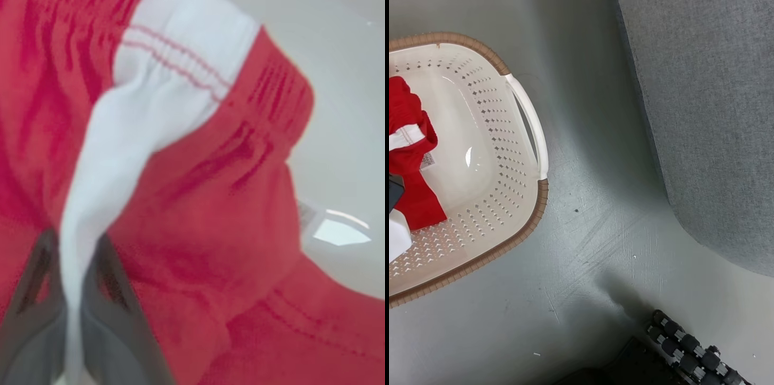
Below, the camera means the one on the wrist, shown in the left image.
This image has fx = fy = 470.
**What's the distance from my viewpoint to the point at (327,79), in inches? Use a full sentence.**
In this image, the depth of the point at (327,79) is roughly 7.0 inches.

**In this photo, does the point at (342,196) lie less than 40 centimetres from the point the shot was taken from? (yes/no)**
yes

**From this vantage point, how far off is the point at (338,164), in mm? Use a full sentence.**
From the lens, the point at (338,164) is about 181 millimetres away.

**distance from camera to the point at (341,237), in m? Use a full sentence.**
The camera sees the point at (341,237) at a depth of 0.177 metres.

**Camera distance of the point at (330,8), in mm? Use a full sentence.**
The point at (330,8) appears at a camera distance of 164 millimetres.

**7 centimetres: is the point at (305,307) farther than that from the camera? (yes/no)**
yes

